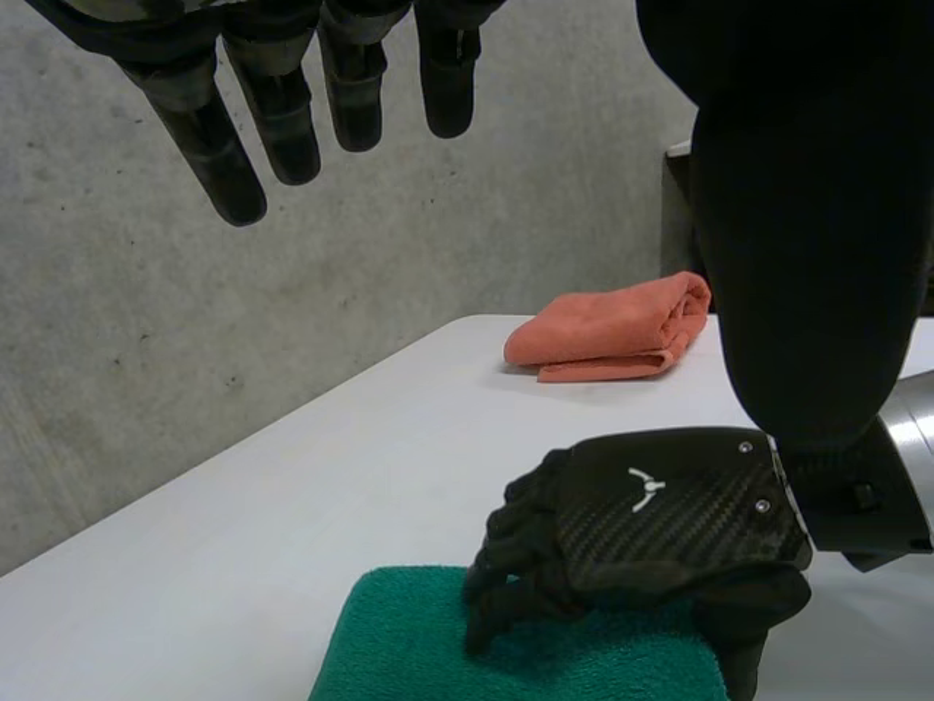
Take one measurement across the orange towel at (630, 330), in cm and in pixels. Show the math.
True span ≈ 24.6 cm
Endpoints: (505, 354), (705, 316)
Apparent span = √((705 − 505)² + (354 − 316)²) = 204 px
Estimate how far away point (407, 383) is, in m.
0.783
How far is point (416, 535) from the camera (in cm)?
45.7
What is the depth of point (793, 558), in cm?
20.9
